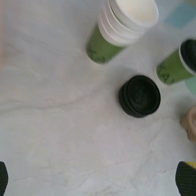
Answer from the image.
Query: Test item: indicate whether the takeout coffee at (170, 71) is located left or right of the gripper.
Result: right
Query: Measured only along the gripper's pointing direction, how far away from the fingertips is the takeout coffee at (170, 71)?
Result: 345 mm
